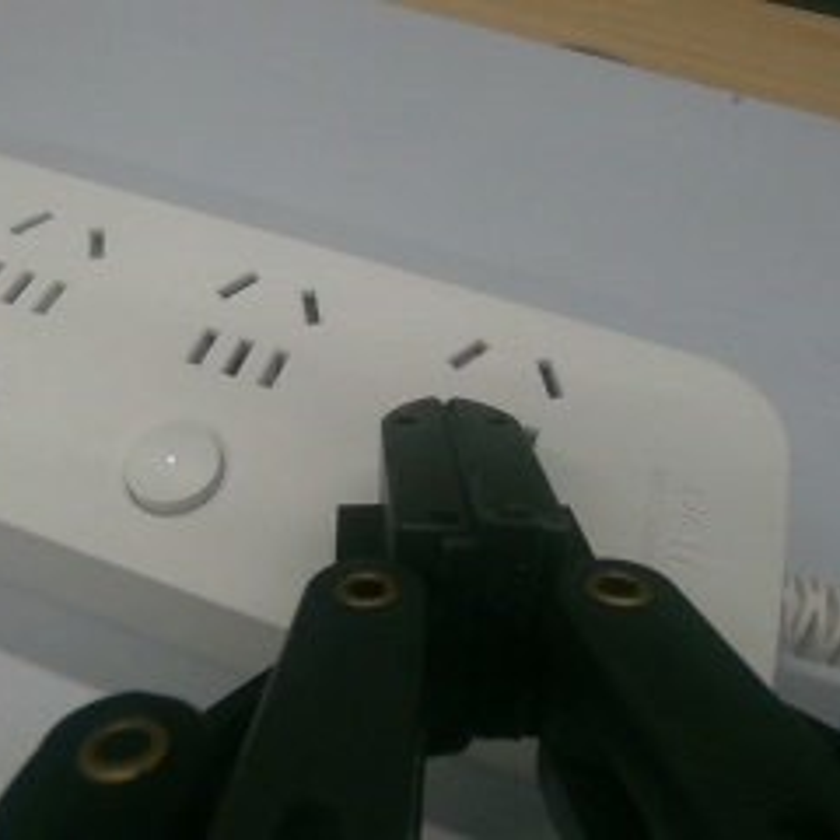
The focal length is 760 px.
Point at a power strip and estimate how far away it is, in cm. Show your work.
Position in the image: (54, 372)
Edges: (144, 631), (258, 234)
Size in pixels = √((258 - 144)² + (631 - 234)²) = 413 px
Actual size ≈ 7.1 cm
Depth = focal length · actual size / size in pixels = 760 · 7.1 / 413 = 13.1 cm
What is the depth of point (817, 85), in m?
0.258
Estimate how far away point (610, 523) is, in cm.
10.9
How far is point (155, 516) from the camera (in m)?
0.108
